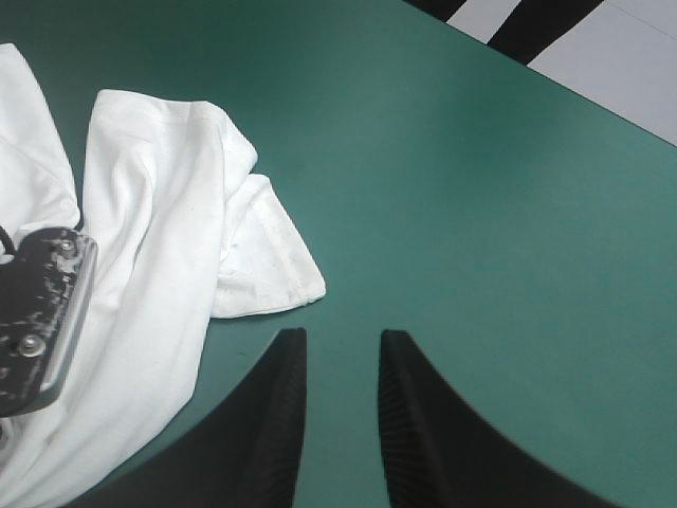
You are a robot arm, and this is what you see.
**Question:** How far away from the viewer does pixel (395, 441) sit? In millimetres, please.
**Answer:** 99 millimetres

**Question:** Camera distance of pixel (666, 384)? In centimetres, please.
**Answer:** 45.2 centimetres

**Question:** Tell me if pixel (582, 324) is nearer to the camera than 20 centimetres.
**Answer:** No

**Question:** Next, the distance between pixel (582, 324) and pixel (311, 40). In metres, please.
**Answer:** 0.369 metres

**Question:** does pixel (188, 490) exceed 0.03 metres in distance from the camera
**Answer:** Yes

